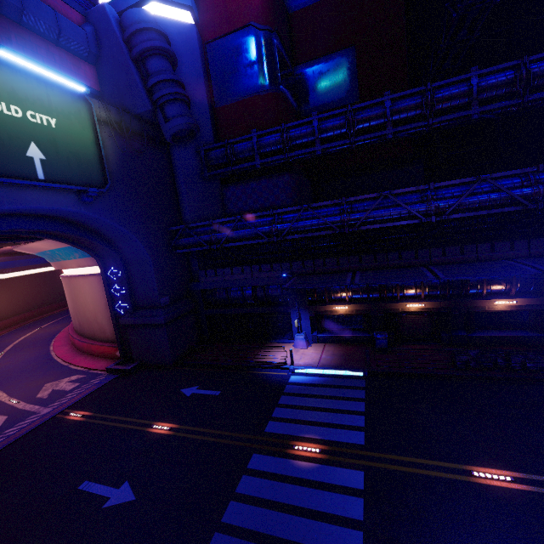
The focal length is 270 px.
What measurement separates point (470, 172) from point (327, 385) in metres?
31.0

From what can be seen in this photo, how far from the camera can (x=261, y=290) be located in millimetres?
22594

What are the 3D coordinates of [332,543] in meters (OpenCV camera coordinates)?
(1.81, 8.08, 8.09)

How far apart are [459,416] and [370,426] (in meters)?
4.04

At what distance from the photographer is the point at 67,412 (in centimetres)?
1697

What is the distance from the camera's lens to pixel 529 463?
31.8ft

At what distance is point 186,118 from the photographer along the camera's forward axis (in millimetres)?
19203

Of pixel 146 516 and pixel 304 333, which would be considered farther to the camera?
pixel 304 333

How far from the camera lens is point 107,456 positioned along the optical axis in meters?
12.8

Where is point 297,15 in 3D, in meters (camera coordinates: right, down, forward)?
(2.61, -26.69, 28.33)

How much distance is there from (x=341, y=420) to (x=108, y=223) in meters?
18.1

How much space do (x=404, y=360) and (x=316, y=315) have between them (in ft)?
22.7

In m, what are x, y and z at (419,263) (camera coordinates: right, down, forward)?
(9.79, -0.59, 18.06)

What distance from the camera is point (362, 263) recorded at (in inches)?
760

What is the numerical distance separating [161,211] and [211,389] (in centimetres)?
1425

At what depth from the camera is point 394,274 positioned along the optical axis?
1617 centimetres

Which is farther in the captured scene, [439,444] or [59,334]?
[59,334]

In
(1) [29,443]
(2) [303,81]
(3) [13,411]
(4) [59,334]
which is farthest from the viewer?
(4) [59,334]

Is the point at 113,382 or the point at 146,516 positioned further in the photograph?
the point at 113,382

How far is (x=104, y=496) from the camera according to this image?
10711mm

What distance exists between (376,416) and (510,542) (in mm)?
5755

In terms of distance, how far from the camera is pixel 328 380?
652 inches

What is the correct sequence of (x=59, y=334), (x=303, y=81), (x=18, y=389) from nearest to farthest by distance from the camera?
(x=18, y=389) < (x=303, y=81) < (x=59, y=334)
